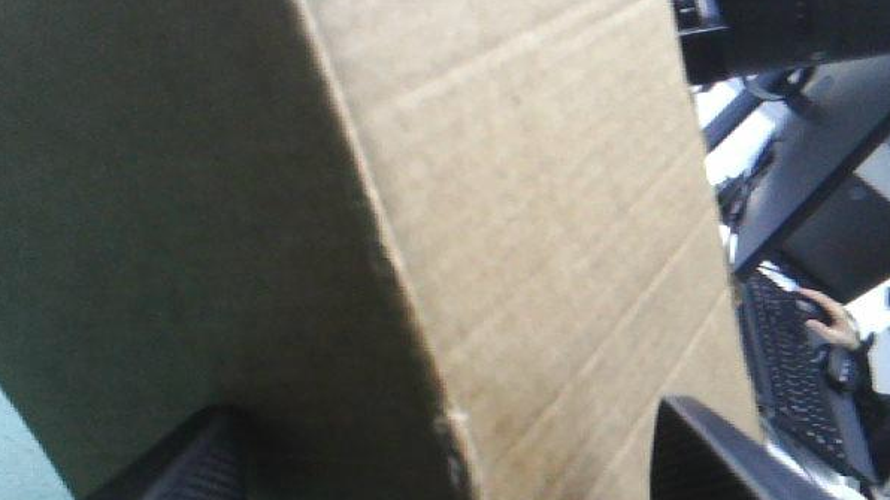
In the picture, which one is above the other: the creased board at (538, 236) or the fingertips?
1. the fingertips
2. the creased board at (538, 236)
2.
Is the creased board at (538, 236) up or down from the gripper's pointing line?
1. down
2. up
2.
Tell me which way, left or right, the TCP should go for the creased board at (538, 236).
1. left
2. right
2.
